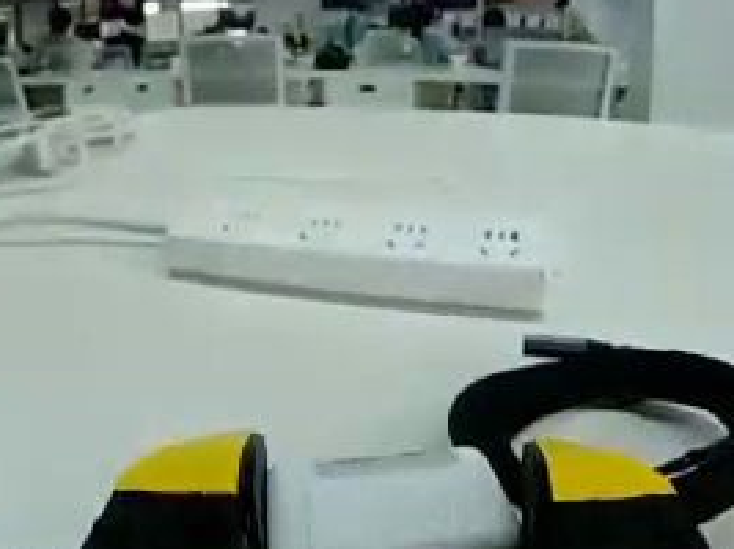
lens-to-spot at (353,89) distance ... 2473 mm.
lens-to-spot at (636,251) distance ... 361 mm.
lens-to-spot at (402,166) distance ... 587 mm.
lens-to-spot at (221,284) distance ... 323 mm.
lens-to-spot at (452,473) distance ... 109 mm.
